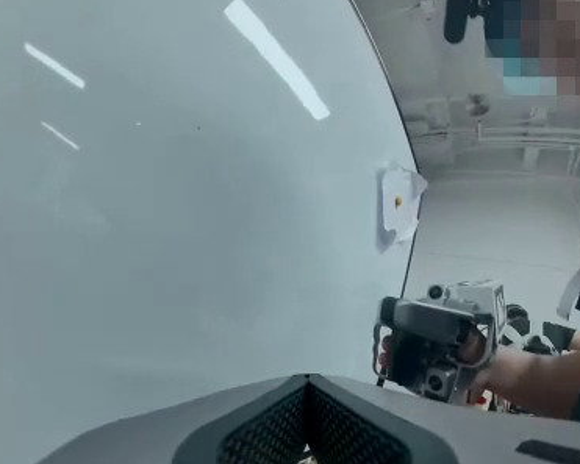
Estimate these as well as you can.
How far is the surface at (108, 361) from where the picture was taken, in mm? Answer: 139 millimeters
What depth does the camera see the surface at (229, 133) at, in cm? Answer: 21.5 centimeters
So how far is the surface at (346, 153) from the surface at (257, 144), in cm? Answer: 18.6 centimeters
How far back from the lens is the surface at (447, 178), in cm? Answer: 210.2 centimeters
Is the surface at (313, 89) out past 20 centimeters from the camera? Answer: yes
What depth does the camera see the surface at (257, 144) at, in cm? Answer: 24.2 centimeters
